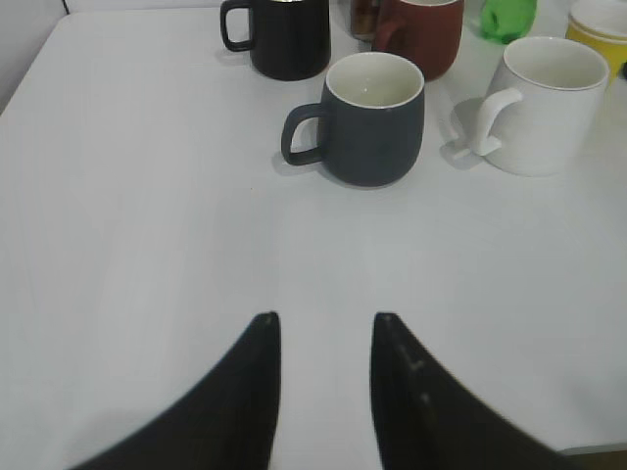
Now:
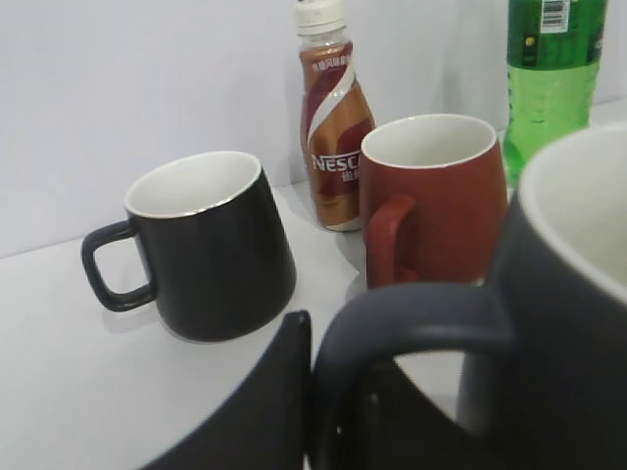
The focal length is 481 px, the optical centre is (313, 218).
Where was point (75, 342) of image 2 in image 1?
[202, 66]
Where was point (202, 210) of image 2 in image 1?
[291, 0]
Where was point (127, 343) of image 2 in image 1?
[232, 72]
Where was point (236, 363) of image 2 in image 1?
[291, 92]
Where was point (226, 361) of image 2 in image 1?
[285, 90]
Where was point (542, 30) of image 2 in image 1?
out of view
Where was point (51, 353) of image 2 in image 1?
[189, 69]
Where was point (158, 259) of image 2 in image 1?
[261, 25]
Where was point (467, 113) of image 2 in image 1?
out of view
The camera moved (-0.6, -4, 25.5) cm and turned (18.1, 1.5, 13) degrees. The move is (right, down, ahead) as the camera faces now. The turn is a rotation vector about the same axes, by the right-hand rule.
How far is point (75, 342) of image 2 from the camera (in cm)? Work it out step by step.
In image 1: (202, 66)
Lens distortion: small
With the camera's turn undone = (202, 66) rotated by (-18.1, -1.5, -13) degrees = (180, 250)
Shift in x = 180 − 75 = 105 px
Pixels from centre = 180 − 313 = -133 px
Depth = (focal length × move right − pixels from centre × move ahead) ÷ shift = (481 × (-0.6) − (-133) × 25.5) ÷ 105 = (-288.6 − (-3391.5)) ÷ 105 = 3102.9 ÷ 105 = 29.6 cm
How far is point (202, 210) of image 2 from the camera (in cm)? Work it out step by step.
In image 1: (291, 0)
Lens distortion: small
With the camera's turn undone = (291, 0) rotated by (-18.1, -1.5, -13) degrees = (252, 174)
Shift in x = 252 − 202 = 50 px
Pixels from centre = 252 − 313 = -61 px
Depth = (focal length × move right − pixels from centre × move ahead) ÷ shift = (481 × (-0.6) − (-61) × 25.5) ÷ 50 = (-288.6 − (-1555.5)) ÷ 50 = 1266.9 ÷ 50 = 25.3 cm
